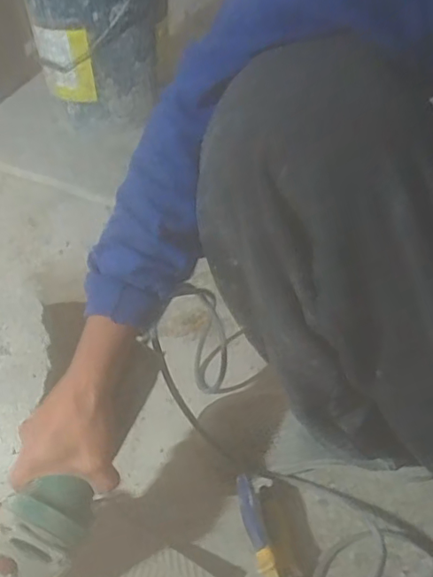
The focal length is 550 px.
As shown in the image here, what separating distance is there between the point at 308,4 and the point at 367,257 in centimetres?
12.6

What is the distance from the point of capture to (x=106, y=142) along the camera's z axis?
1.208 metres

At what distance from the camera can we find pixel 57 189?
43.98 inches

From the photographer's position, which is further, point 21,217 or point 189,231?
point 21,217

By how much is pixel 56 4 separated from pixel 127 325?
2.955ft

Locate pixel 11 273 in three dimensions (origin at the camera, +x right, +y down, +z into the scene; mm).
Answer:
(-353, -24, 914)

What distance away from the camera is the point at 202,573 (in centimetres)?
47.6

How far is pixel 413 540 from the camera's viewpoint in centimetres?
56.4

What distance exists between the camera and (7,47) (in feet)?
4.979

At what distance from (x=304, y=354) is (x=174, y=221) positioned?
0.432ft

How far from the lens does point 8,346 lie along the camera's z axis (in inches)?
25.20

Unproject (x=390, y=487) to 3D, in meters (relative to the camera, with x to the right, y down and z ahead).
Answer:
(0.188, 0.223, 0.613)

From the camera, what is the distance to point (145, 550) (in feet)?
1.694

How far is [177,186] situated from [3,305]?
41.1 centimetres

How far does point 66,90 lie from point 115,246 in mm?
904

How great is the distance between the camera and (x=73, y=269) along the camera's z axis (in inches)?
36.34

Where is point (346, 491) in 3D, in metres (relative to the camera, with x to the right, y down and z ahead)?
(0.142, 0.229, 0.610)

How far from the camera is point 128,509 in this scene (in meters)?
0.551

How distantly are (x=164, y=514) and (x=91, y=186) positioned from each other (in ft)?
2.461
